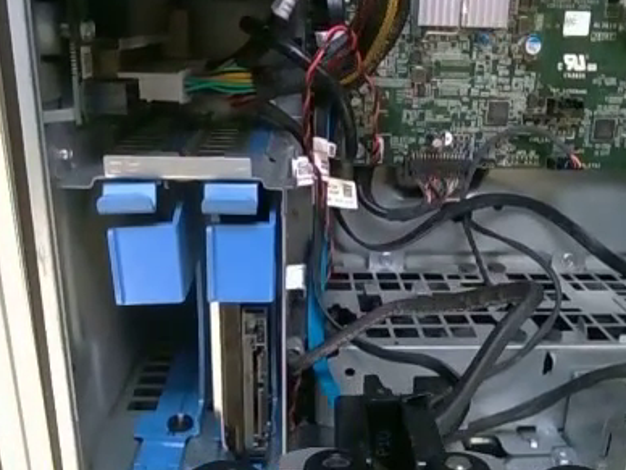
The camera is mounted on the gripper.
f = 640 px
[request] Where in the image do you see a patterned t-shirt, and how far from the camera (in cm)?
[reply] I can't tell, because I don't see any patterned t-shirt.
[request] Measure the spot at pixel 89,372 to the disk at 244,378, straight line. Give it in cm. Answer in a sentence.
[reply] It comes to 5.9 centimeters.
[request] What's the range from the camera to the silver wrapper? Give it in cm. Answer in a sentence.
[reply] This image doesn't seem to have a silver wrapper in it.
